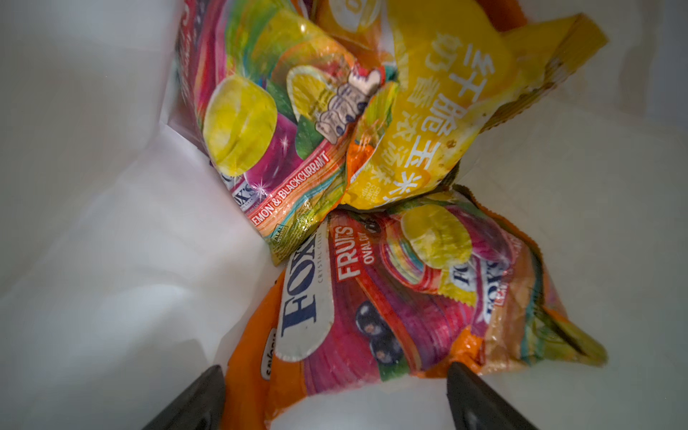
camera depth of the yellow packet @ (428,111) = 11.0cm.
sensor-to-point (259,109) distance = 10.5cm.
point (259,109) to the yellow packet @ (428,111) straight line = 7.6cm.
